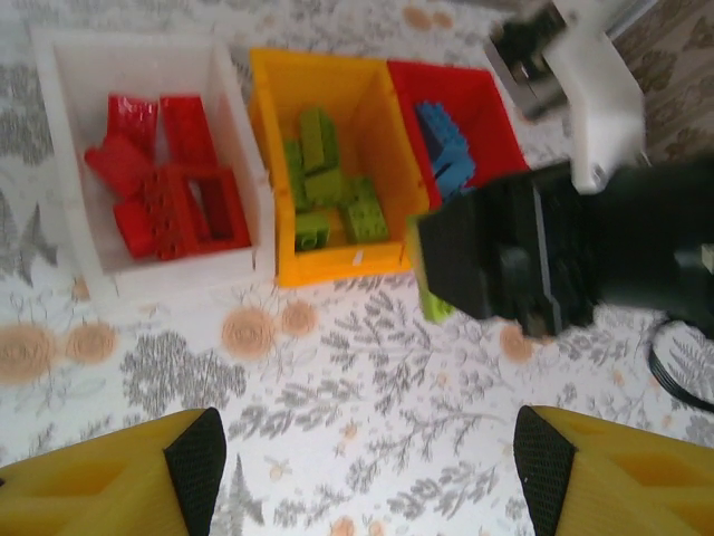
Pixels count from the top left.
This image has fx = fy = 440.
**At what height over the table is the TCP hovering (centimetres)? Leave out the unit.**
25.1

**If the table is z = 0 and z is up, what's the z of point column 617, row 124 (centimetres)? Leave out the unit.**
25.7

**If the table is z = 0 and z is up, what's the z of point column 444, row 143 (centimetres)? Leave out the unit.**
5.4

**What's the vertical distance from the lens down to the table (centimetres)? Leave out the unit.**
34.3

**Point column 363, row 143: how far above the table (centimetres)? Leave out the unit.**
2.1

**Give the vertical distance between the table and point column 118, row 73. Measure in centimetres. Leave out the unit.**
4.9

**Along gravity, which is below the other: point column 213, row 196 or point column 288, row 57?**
point column 213, row 196

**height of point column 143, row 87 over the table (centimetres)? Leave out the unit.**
3.5

